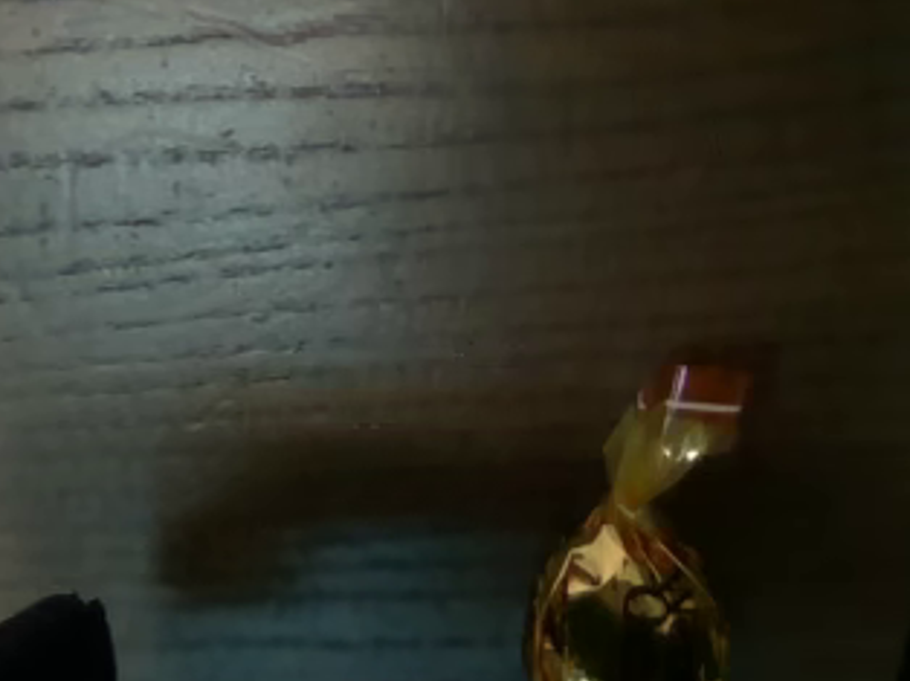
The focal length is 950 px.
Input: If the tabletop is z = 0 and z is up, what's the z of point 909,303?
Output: Point 909,303 is 0.0 centimetres above the tabletop.
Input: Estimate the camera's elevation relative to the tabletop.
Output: The lens's height over the tabletop is 9.7 centimetres.
